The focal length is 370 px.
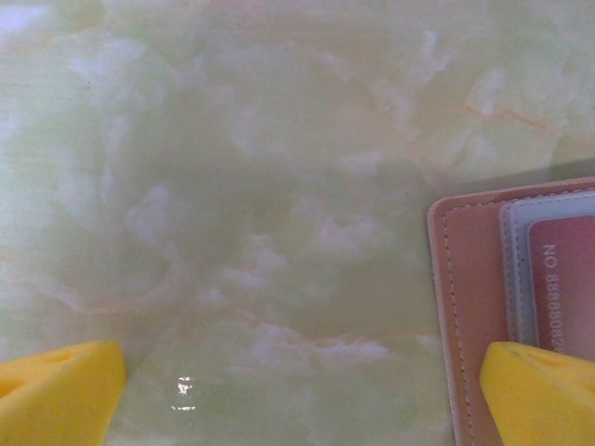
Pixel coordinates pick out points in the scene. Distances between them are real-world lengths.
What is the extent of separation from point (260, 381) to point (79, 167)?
0.07 m

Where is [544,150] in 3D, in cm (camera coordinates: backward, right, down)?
(-9.5, 6.5, -1.9)

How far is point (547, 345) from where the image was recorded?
89 millimetres

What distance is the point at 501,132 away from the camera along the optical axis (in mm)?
95

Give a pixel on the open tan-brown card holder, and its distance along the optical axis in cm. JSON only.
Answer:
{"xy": [469, 297], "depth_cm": 9.3}

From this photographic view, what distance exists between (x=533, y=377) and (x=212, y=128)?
0.299ft

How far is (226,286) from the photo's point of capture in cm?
9.5

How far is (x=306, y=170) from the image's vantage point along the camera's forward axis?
0.309ft

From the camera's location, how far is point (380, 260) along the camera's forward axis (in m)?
0.10

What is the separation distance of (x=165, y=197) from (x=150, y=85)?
2.9cm

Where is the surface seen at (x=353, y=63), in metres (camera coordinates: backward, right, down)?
(-0.094, 0.014, -0.041)

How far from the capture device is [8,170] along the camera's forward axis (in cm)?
9.3

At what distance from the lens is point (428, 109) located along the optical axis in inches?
3.72

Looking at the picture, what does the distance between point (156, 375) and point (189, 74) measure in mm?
79

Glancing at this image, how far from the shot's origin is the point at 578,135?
0.313 ft
